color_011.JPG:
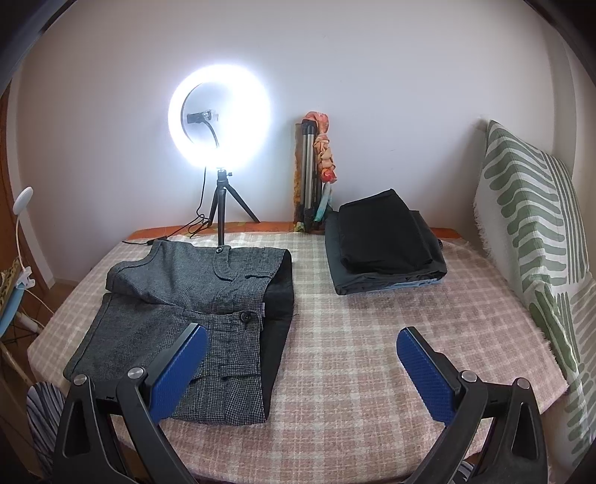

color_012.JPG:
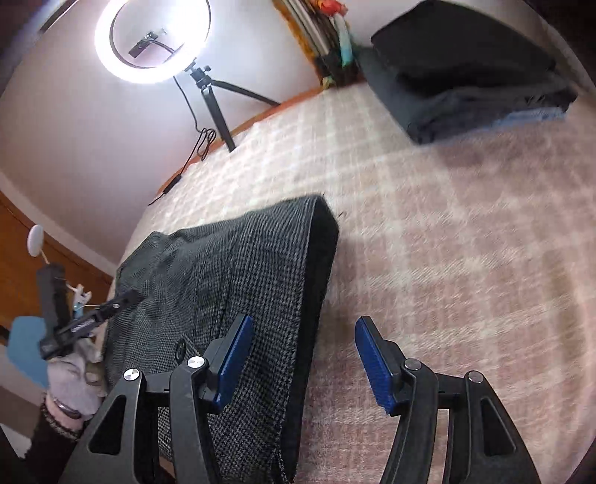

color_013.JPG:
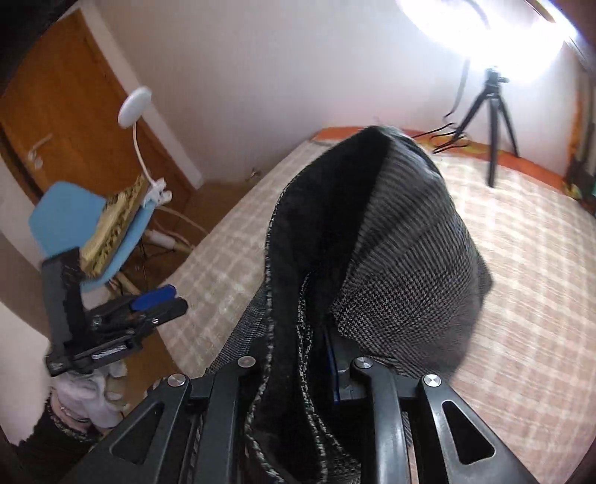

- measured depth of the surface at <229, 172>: 117.5 cm
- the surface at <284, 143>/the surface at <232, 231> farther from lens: The surface at <284, 143>
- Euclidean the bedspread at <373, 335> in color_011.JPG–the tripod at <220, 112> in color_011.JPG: 63.4 cm
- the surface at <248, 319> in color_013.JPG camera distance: 26.6 cm
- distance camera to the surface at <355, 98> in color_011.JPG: 48.5 cm
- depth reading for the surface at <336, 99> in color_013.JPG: 48.8 cm
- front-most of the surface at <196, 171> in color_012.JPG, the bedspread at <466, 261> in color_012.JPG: The bedspread at <466, 261> in color_012.JPG
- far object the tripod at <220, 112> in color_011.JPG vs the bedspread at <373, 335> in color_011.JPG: The tripod
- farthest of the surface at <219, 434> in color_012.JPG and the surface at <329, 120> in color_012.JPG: The surface at <329, 120> in color_012.JPG
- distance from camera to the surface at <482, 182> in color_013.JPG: 26.6 cm
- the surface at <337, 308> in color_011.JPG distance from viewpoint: 38.9 cm
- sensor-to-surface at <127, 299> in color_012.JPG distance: 23.6 cm
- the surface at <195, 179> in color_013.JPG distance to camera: 131.9 cm
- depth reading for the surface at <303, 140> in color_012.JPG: 26.8 cm
